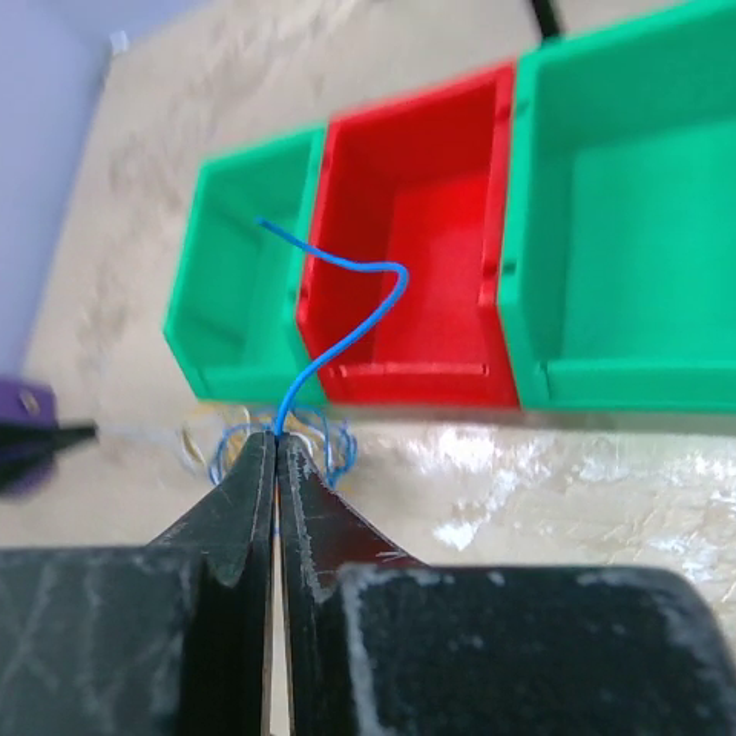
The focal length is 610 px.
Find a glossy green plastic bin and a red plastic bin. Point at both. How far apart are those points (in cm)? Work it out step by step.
Glossy green plastic bin: at (232, 333), depth ≈ 47.5 cm
Red plastic bin: at (413, 184), depth ≈ 41.6 cm
Gap in the image plane ≈ 16.3 cm
Depth gap = 47.5 - 41.6 = 5.9 cm
Distance = √(gap in the image plane² + depth gap²) = √(16.3² + 5.9²) = 17.3 cm
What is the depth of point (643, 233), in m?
0.323
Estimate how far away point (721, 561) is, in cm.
26.5
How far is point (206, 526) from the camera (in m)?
0.088
